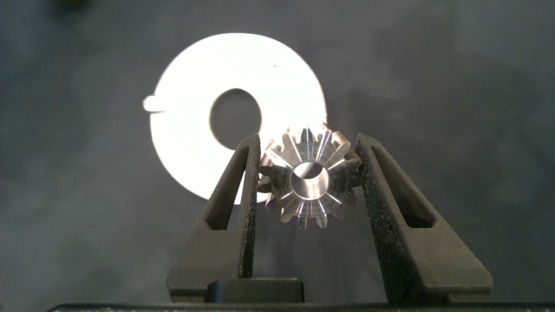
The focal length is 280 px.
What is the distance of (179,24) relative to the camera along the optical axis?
0.24 meters

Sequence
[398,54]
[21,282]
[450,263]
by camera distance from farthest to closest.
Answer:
[21,282]
[398,54]
[450,263]

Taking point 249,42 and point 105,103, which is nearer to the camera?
point 249,42

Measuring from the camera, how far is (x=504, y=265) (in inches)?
8.55

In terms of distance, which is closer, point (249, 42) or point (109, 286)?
point (249, 42)

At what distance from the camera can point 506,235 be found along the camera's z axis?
216 millimetres

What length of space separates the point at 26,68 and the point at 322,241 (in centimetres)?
30.8

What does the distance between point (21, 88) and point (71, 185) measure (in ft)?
0.33

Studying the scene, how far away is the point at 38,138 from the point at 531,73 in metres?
0.42

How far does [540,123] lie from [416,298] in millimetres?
226

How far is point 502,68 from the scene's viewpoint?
212mm

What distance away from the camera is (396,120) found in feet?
0.73

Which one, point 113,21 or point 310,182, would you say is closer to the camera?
point 310,182

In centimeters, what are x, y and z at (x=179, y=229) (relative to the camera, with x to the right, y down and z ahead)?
(-8.9, 6.4, 24.6)

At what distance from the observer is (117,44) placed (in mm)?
246

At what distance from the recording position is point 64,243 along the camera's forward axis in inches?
10.18

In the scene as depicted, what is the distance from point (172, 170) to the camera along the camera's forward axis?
23.3 centimetres

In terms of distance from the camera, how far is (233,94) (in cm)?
23.4

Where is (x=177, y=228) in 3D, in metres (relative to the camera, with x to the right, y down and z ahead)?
(-0.091, 0.063, 0.246)

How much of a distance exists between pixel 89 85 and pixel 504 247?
0.37 m

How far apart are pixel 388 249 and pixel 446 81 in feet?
0.61

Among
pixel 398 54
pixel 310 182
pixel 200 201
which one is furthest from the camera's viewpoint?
pixel 200 201

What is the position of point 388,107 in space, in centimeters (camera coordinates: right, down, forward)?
(8.5, -3.9, 22.2)
